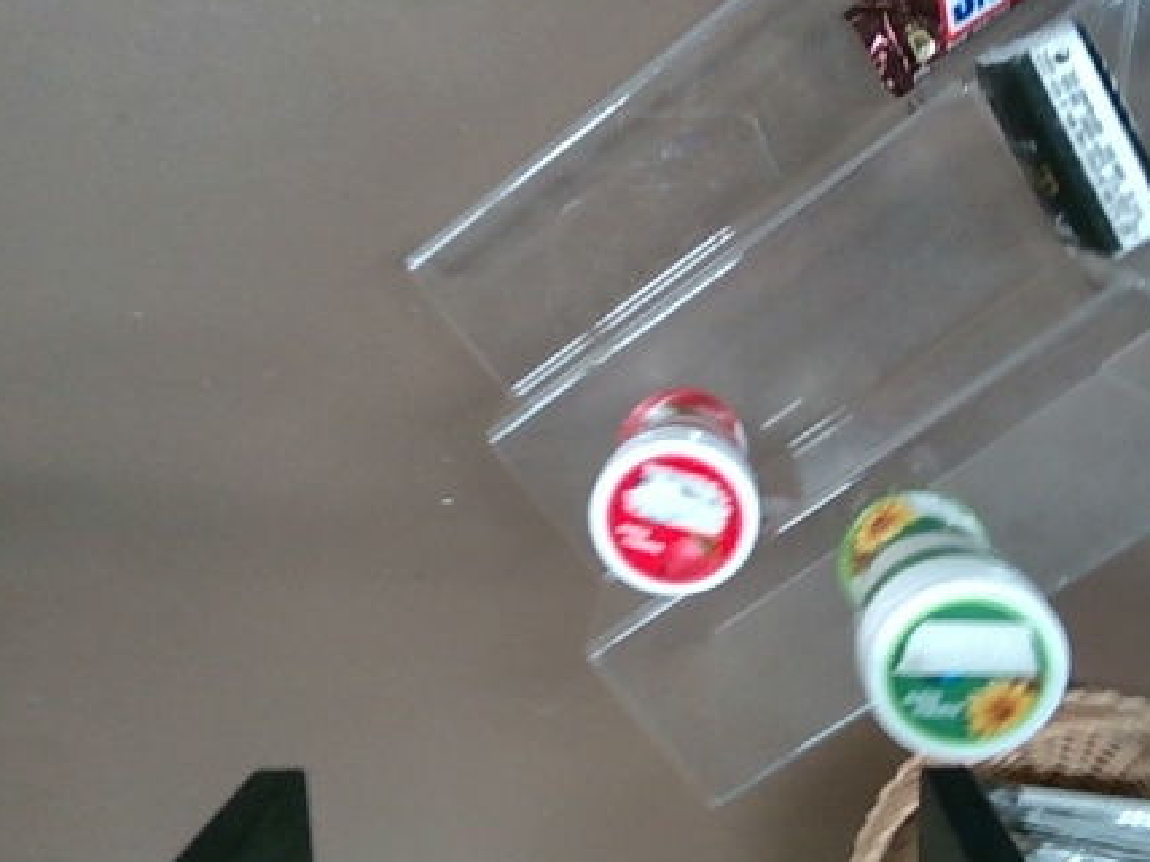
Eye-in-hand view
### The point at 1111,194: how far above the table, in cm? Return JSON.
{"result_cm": 14.2}

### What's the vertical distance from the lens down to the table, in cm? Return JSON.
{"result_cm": 49.0}

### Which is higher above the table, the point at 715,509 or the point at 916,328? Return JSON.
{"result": "point at 715,509"}

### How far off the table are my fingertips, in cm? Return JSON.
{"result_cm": 35.3}

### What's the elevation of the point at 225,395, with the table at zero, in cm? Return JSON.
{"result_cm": 0.0}

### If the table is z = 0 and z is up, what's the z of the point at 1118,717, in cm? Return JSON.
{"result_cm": 3.8}

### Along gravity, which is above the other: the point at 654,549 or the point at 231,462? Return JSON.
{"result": "point at 654,549"}

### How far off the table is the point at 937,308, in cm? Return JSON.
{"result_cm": 8.2}

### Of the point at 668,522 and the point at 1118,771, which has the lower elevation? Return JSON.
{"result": "point at 1118,771"}

